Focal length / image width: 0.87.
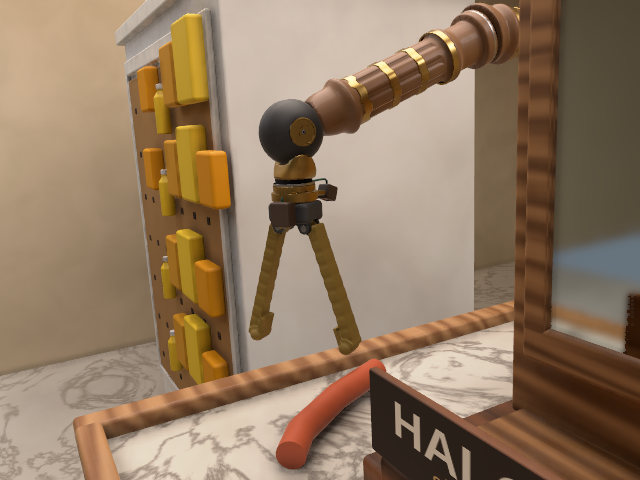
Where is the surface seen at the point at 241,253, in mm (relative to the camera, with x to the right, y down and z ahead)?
(-214, 37, 1524)

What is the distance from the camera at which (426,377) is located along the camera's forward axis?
1.044 m

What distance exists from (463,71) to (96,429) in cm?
149.1

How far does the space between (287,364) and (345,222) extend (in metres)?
0.687

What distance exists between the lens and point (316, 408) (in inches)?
34.05

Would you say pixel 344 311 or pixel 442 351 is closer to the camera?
pixel 344 311

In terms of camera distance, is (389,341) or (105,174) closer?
(389,341)

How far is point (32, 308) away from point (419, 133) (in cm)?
243.4

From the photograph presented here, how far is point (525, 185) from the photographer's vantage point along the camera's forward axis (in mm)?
731

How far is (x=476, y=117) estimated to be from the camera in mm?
4446

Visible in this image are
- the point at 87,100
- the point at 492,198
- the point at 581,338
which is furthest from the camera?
the point at 492,198

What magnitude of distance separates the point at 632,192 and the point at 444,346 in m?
0.669

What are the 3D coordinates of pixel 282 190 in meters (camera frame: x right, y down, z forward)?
(-0.054, -0.072, 0.813)

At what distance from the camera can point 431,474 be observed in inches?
21.55

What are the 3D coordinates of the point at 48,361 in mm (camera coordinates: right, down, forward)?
(-1541, 689, 3178)

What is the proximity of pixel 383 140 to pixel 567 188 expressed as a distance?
108.1cm

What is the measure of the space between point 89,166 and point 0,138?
0.447 m

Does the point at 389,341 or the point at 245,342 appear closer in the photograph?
the point at 389,341

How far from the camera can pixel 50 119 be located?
9.842ft

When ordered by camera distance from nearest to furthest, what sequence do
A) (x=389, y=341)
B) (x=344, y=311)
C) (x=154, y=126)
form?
(x=344, y=311) → (x=389, y=341) → (x=154, y=126)

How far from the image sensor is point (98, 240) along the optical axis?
321.0 cm

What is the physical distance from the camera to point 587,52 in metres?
0.596

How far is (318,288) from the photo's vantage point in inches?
65.32
